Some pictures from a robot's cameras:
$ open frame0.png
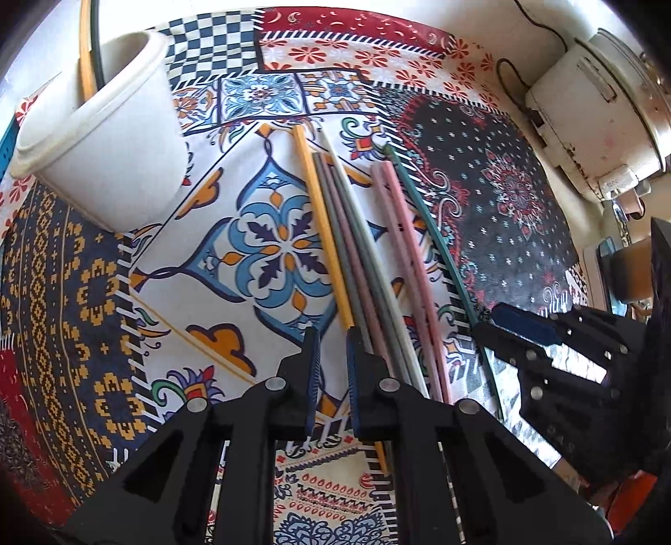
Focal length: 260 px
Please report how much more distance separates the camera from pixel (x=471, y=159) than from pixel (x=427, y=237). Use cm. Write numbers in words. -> Four centimetres
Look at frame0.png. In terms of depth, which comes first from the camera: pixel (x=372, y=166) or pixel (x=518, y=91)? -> Pixel (x=372, y=166)
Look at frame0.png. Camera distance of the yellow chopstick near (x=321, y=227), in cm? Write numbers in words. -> Fifteen centimetres
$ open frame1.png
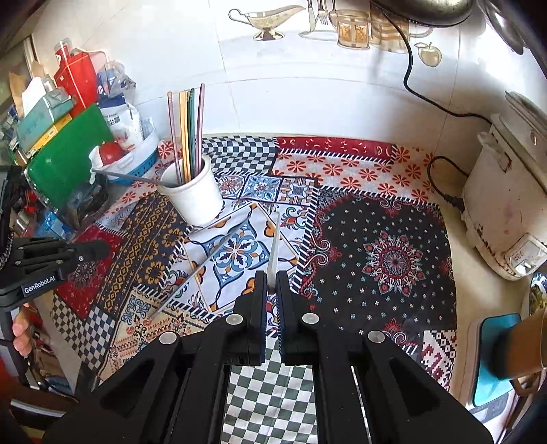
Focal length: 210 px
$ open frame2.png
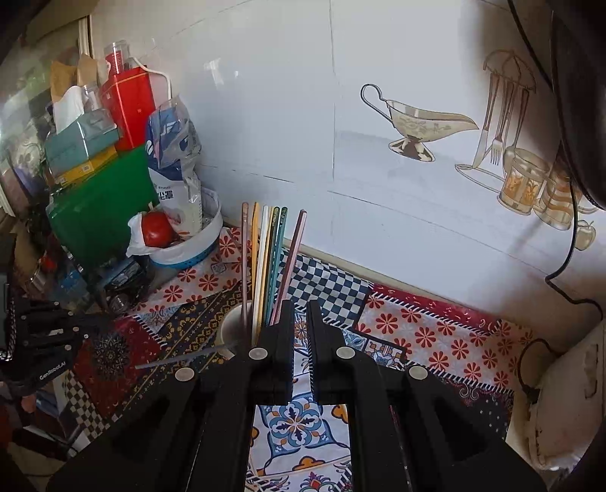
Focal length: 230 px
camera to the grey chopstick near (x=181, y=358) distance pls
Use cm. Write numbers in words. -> Thirty-two centimetres
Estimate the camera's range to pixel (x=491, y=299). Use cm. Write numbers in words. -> Twenty-seven centimetres
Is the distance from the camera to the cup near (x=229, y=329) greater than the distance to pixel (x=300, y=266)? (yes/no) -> No
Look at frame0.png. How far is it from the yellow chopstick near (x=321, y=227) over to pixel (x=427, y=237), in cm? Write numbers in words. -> Seven centimetres
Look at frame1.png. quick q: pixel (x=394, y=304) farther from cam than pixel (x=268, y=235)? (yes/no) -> No
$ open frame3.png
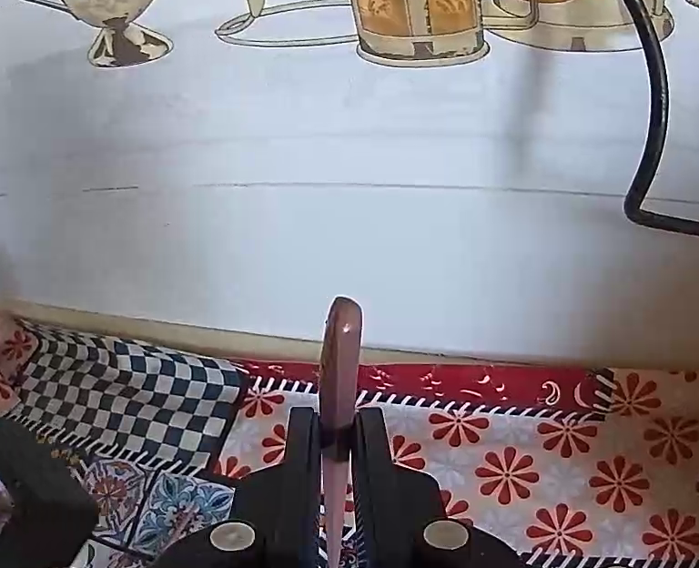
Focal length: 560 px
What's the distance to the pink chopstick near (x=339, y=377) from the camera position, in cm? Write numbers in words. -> Eleven centimetres
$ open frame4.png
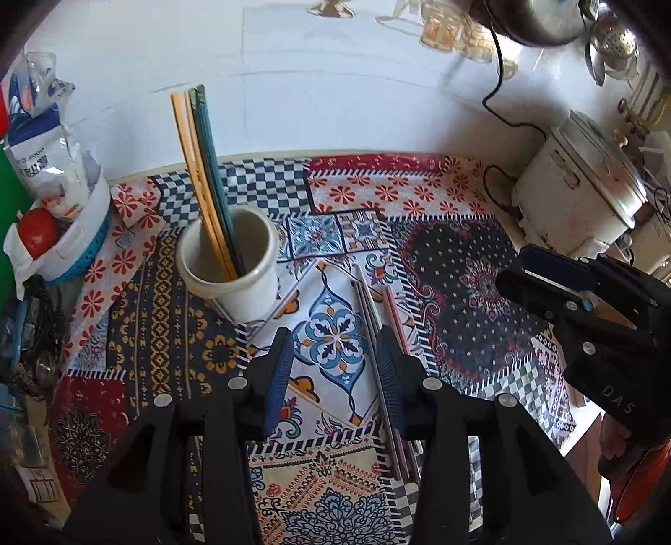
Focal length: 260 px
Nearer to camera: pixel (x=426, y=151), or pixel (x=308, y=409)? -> Pixel (x=308, y=409)
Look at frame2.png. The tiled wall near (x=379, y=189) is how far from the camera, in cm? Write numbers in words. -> Twenty-eight centimetres
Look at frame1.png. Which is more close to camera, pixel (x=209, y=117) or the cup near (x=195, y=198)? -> The cup near (x=195, y=198)
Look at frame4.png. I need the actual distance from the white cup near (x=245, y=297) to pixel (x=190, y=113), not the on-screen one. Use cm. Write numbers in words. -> Seventeen centimetres
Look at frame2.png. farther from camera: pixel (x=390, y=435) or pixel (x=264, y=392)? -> Pixel (x=264, y=392)
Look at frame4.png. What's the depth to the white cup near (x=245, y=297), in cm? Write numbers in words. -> Twenty-one centimetres
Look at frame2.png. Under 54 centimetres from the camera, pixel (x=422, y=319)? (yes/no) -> Yes
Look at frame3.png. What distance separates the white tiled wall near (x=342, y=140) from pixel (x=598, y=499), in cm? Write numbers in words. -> Twenty-six centimetres
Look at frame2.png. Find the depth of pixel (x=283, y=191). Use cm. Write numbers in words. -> Thirty-eight centimetres
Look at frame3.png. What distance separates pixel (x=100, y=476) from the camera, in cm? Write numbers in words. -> Thirty-eight centimetres
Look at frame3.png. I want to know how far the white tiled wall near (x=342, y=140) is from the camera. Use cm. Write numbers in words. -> Twenty-six centimetres
